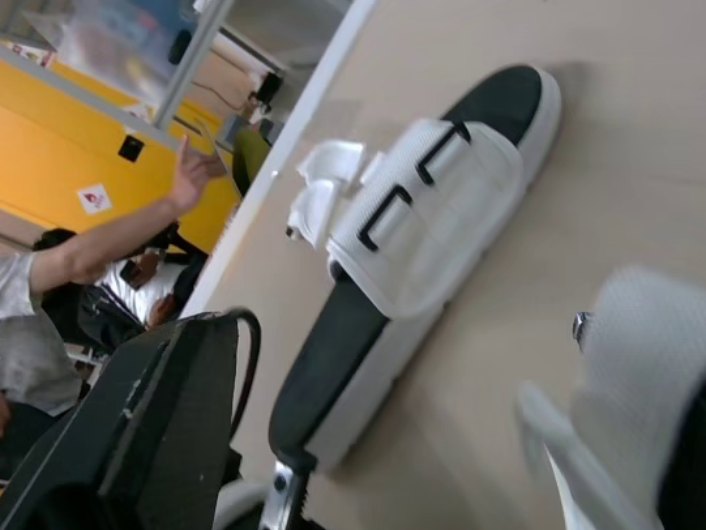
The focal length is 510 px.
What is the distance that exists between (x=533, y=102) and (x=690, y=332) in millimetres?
226

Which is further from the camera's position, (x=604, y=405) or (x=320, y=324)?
(x=320, y=324)

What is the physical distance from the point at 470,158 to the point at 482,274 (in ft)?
0.20

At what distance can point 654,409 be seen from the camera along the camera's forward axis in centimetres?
7.0

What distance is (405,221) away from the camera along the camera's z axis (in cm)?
25.9

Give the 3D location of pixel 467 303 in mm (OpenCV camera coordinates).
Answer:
(62, 21, 276)

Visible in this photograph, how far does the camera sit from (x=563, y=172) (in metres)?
0.26

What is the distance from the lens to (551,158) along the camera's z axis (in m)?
0.27

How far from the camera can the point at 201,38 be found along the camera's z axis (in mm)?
1092

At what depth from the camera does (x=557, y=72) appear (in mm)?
297

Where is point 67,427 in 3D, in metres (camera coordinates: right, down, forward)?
(-0.035, 0.020, 0.062)

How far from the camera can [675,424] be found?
0.07 meters

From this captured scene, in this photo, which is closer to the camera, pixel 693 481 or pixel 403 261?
pixel 693 481

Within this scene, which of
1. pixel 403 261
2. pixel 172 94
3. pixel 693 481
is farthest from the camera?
pixel 172 94

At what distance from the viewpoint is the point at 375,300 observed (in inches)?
10.32

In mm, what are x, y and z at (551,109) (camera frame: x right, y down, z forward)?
(104, -81, 269)

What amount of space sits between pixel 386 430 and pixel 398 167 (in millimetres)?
142

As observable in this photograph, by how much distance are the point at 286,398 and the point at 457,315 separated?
0.385ft

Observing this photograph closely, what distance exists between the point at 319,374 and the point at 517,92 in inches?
7.60

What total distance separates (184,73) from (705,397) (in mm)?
1204

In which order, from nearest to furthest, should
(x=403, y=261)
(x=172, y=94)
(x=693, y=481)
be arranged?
(x=693, y=481) → (x=403, y=261) → (x=172, y=94)

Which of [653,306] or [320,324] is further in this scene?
[320,324]

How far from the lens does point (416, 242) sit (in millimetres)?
265
